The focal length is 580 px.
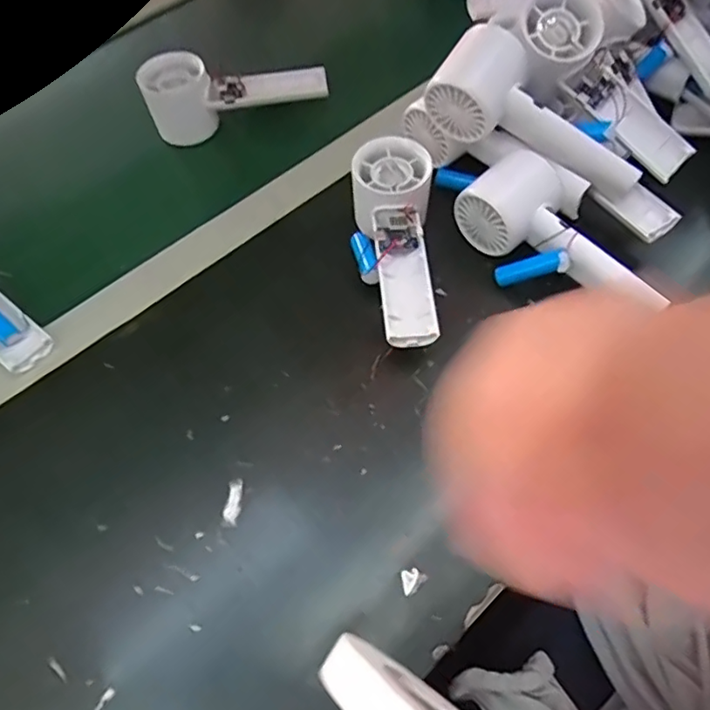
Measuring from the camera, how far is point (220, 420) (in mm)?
382

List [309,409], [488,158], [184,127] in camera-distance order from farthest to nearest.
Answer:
[184,127], [488,158], [309,409]

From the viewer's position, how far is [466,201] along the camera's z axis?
16.29 inches

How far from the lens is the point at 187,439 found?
375 millimetres

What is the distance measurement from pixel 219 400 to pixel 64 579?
0.447 ft

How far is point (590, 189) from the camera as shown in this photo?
41.5 cm

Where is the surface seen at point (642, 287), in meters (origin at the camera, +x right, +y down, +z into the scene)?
(0.190, -0.045, 0.383)

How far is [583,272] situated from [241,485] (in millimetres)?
268

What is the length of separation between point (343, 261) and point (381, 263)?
0.04 metres

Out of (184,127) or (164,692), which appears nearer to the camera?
(164,692)

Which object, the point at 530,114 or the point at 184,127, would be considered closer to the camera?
the point at 530,114

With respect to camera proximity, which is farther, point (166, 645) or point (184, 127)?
point (184, 127)

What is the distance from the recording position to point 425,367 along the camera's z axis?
39.7 cm

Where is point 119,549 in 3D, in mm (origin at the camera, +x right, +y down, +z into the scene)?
(-139, 115, 342)

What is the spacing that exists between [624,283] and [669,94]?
0.21 meters

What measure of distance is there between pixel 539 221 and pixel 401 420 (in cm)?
17.3

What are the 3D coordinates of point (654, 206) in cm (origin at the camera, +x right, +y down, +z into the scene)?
(21.9, -10.9, 42.2)

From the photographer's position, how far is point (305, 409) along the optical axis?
38.3cm

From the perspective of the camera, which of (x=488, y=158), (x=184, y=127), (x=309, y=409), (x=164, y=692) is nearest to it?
(x=164, y=692)

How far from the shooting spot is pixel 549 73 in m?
0.42

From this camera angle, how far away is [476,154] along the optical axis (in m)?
0.46

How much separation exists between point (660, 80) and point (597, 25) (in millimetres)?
114

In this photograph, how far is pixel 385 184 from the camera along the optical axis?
413mm
